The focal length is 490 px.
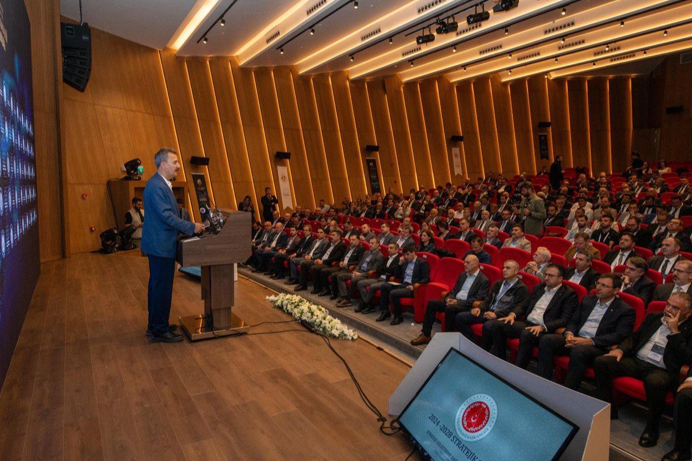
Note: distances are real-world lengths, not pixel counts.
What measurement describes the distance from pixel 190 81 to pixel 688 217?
34.1 feet

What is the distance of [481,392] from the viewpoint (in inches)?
81.2

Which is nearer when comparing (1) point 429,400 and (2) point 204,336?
(1) point 429,400

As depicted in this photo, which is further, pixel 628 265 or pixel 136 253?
pixel 136 253

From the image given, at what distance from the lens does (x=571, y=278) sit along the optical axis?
4.54 m

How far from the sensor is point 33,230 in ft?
19.8

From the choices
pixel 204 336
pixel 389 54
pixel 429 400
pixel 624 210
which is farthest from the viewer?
pixel 389 54

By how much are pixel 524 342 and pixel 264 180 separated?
34.1 ft

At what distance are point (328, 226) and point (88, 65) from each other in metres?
5.77

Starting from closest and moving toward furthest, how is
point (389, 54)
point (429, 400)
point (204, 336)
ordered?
point (429, 400)
point (204, 336)
point (389, 54)

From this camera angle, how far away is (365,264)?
20.1ft

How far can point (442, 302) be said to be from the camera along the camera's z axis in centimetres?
462

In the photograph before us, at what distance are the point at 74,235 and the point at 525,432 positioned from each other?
9.33 metres

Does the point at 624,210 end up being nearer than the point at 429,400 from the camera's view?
No

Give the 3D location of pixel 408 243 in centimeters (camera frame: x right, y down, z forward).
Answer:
(79, 16, 626)

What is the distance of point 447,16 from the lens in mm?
10187

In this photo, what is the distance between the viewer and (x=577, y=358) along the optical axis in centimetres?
330

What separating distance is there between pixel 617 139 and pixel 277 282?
1706 cm

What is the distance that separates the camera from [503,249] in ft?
19.2

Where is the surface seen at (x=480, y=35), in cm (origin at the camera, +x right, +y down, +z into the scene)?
(306, -447, 1127)

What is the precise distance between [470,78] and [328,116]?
5.68 m

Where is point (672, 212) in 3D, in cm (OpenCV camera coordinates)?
(460, -25, 704)

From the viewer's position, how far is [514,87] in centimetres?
1814
